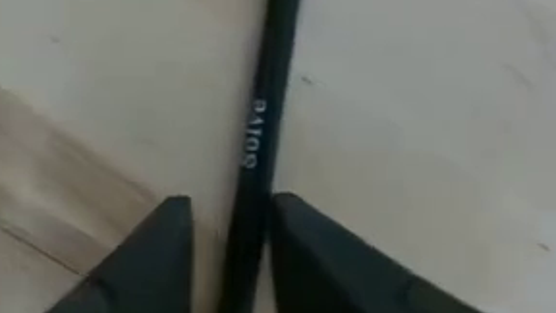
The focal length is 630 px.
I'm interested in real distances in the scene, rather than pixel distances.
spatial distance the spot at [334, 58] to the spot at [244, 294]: 4.3 centimeters
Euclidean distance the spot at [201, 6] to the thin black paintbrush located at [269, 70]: 1.5 centimeters
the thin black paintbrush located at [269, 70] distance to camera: 10.5 centimeters
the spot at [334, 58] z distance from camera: 10.8 centimeters
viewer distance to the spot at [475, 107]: 11.4 centimeters
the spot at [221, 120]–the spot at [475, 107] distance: 4.4 centimeters
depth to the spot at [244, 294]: 11.0 centimeters
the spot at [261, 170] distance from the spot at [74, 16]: 4.0 centimeters
